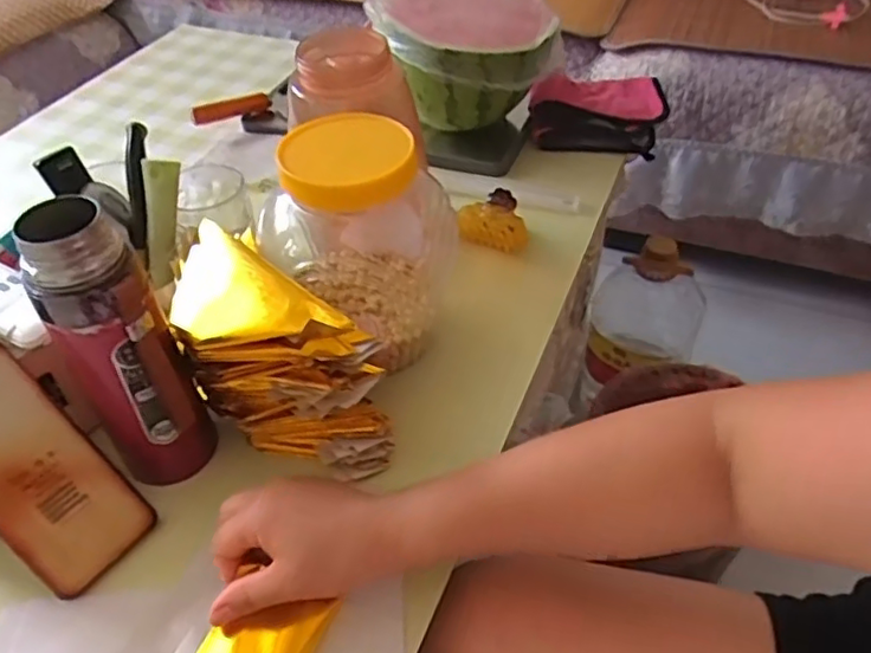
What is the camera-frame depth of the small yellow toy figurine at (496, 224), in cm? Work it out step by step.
Edge pixels: (457, 222), (524, 222)
Actual span parallel to the image plane ≈ 6.8 cm
Apparent span = 524 - 457 = 67 px
Focal length ≈ 690 px
Distance = focal length * actual span / apparent span = 690 * 6.8 / 67 = 70.0 cm
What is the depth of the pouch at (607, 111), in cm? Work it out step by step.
Edge pixels: (528, 109), (669, 114)
Actual span parallel to the image plane ≈ 17.5 cm
Apparent span = sqrt((669 - 528)^2 + (114 - 109)^2) = 141 px
Distance = focal length * actual span / apparent span = 690 * 17.5 / 141 = 85.6 cm
